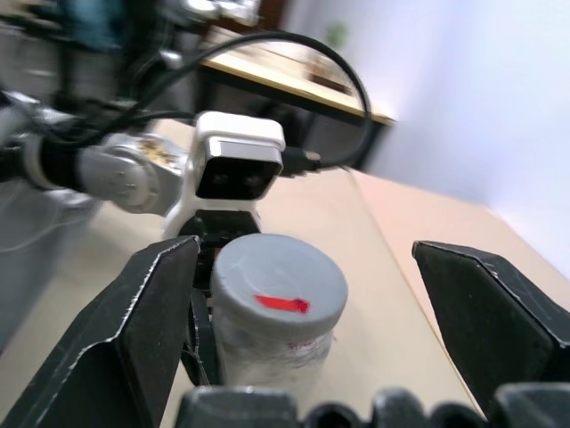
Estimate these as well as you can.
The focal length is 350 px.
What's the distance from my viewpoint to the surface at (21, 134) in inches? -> about 11.4 inches
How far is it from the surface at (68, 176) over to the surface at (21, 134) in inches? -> about 2.0 inches
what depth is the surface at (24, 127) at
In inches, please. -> about 11.4 inches
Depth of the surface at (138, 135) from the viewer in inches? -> about 11.3 inches
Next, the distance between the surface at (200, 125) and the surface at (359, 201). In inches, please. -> about 18.8 inches
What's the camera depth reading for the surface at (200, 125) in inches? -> about 7.2 inches
